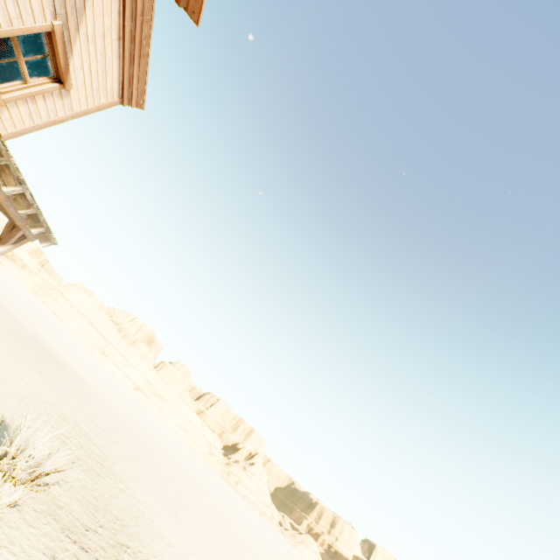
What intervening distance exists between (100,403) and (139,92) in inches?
904

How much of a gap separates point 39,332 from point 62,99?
30817 millimetres

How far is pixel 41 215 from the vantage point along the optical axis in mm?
4297

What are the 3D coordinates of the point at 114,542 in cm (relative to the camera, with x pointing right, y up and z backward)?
(-394, -623, -666)

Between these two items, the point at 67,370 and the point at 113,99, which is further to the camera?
the point at 67,370

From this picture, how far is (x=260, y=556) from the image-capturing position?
22.2 m

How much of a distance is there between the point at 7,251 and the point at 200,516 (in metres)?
18.9

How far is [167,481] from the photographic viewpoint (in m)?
17.5

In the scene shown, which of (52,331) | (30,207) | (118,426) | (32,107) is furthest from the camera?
(52,331)

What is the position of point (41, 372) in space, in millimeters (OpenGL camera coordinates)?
(-12647, -4896, -14852)

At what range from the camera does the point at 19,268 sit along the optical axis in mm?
76938

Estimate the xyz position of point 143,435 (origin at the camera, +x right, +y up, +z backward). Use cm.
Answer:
(-1285, -1458, -2628)

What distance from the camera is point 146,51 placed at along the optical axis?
591 centimetres

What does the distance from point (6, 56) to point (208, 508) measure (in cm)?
2722

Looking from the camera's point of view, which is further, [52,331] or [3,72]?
[52,331]

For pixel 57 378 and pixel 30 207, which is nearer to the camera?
pixel 30 207

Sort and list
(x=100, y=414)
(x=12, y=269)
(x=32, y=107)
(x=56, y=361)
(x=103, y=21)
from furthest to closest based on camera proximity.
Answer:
(x=12, y=269)
(x=56, y=361)
(x=100, y=414)
(x=32, y=107)
(x=103, y=21)

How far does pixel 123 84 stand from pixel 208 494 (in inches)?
1375

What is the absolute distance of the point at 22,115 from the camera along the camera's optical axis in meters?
5.36

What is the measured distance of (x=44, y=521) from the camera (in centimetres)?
529

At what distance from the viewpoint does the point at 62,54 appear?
4.91 m

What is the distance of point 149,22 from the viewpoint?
542 centimetres

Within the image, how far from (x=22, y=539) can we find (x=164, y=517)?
863 cm
